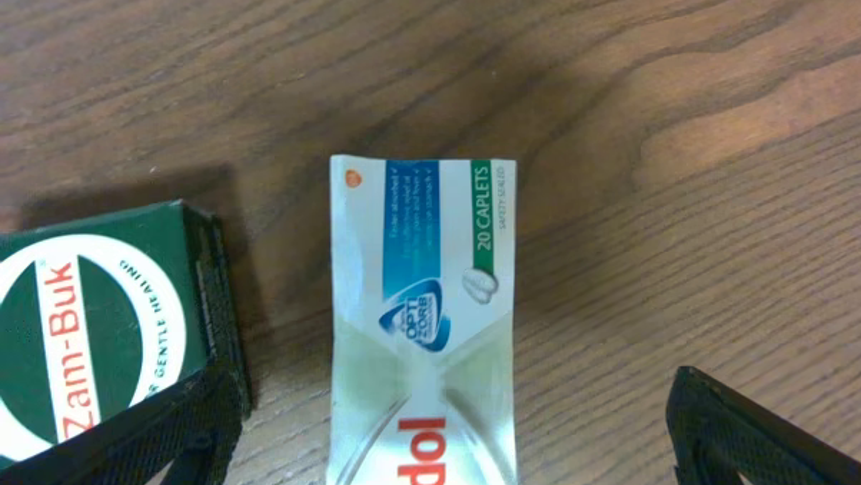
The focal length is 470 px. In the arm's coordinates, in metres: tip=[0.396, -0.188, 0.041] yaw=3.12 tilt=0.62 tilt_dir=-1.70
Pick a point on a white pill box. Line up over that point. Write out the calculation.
White pill box: pixel (422, 292)
Going straight down, the gripper lands at: (447, 389)
Offset right in the image ≈ -0.006 m
Offset up in the image ≈ 0.023 m
Image right, in the arm's axes = (cos(yaw), sin(yaw)) = (cos(3.12), sin(3.12)) = (-1.000, 0.022)
Image up, in the arm's axes = (-sin(yaw), cos(yaw)) = (-0.022, -1.000)
Move = offset right × image right + offset up × image up = -0.006 × (-1.000, 0.022) + 0.023 × (-0.022, -1.000) = (0.005, -0.023) m
New position = tip + move = (0.396, -0.188) + (0.005, -0.023) = (0.401, -0.211) m
Distance to move = √(0.005² + (-0.023)²) = 0.024 m
Lined up before moving (within 0.02 m)? 0.024 ≥ 0.02, so no
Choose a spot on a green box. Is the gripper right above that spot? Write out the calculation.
Green box: pixel (99, 334)
Going straight down, the gripper lands at: (447, 389)
Offset right in the image ≈ -0.086 m
Offset up in the image ≈ 0.012 m
Image right, in the arm's axes = (cos(yaw), sin(yaw)) = (cos(3.12), sin(3.12)) = (-1.000, 0.022)
Image up, in the arm's axes = (-sin(yaw), cos(yaw)) = (-0.022, -1.000)
Move = offset right × image right + offset up × image up = -0.086 × (-1.000, 0.022) + 0.012 × (-0.022, -1.000) = (0.086, -0.014) m
New position = tip + move = (0.396, -0.188) + (0.086, -0.014) = (0.482, -0.202) m
Distance to move = √(0.086² + (-0.014)²) = 0.087 m
Lined up (within 0.02 m)? 0.087 ≥ 0.02, so no
